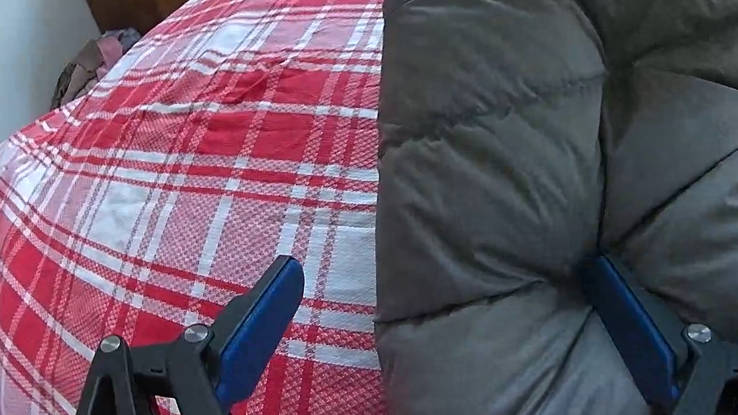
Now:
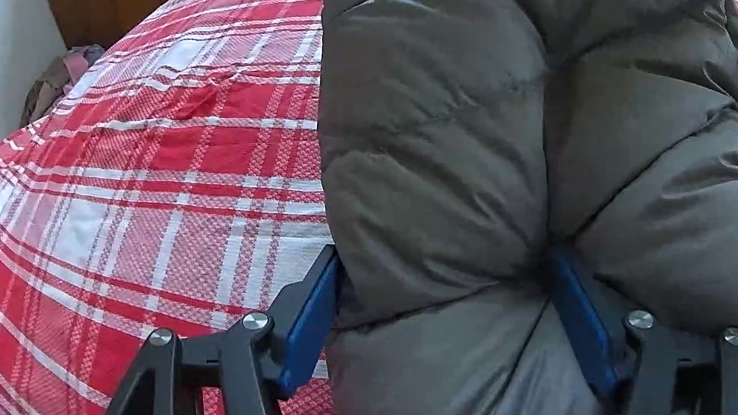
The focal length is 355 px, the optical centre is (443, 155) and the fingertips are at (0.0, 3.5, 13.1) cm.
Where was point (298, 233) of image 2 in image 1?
[356, 223]
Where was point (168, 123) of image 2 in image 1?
[216, 107]
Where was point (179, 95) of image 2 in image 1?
[226, 79]
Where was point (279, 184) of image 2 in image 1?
[336, 172]
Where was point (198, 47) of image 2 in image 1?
[245, 32]
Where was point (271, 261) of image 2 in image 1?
[328, 250]
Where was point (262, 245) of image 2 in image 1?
[319, 234]
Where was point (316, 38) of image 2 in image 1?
[368, 27]
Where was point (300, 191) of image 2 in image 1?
[358, 181]
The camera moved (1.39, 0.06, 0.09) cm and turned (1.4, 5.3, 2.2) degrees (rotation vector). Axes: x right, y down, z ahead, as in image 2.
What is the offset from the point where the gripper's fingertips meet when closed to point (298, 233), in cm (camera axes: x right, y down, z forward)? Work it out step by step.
In image 1: (356, 223)
Lens distortion: too large to triangulate
Estimated depth ≈ 14.6 cm
Right of the camera ≈ -6.5 cm
Down from the camera ≈ 3.5 cm
Offset = (right, down, depth) - fingertips = (-6.5, 3.5, 14.6) - (0.0, 3.5, 13.1) = (-6.5, 0.0, 1.5) cm
Between the fingers? no
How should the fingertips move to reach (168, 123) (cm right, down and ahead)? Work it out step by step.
In image 1: (216, 107)
Lens distortion: too large to triangulate
Estimated depth ≈ 17.9 cm
Right of the camera ≈ -17.9 cm
Down from the camera ≈ -2.1 cm
Offset = (right, down, depth) - fingertips = (-17.9, -2.1, 17.9) - (0.0, 3.5, 13.1) = (-17.9, -5.6, 4.8) cm
Between the fingers? no
